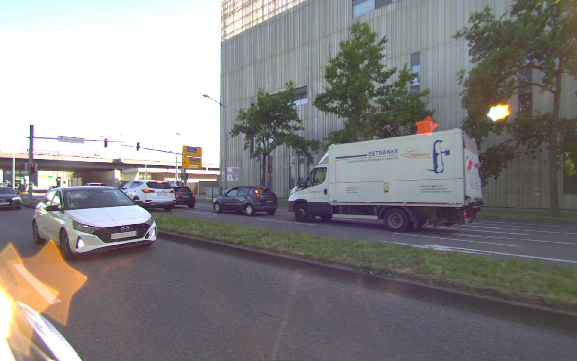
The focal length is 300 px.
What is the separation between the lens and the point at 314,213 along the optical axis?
37.5 feet

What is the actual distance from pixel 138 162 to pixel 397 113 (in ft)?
215

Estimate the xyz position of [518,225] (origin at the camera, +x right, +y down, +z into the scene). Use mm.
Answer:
(9756, 1867, 12464)

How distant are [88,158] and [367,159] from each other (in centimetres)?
6783

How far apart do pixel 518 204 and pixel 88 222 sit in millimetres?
24752

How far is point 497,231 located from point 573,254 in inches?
165

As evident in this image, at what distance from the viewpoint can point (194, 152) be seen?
117ft

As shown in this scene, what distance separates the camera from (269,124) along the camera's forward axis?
2749cm

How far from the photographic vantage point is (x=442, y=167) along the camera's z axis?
27.6 feet

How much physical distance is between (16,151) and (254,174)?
48.2m

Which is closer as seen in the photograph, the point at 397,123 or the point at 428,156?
the point at 428,156

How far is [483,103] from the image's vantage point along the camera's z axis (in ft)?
50.7

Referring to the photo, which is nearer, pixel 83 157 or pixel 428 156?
pixel 428 156

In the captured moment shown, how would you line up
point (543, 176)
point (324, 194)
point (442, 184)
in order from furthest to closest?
point (543, 176) > point (324, 194) > point (442, 184)

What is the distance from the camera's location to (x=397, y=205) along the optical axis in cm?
922

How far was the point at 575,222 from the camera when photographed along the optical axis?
13033 millimetres

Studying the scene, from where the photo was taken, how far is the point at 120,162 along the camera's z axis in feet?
214

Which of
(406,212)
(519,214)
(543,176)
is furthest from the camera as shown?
(543,176)

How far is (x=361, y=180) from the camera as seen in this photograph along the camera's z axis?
1001 cm

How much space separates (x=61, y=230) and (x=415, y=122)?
17678 millimetres

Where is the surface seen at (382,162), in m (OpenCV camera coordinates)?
(3.13, -0.53, 9.59)

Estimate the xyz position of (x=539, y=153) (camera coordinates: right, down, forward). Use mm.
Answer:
(17047, -1659, 19993)

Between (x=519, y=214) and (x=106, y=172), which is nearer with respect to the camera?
(x=519, y=214)
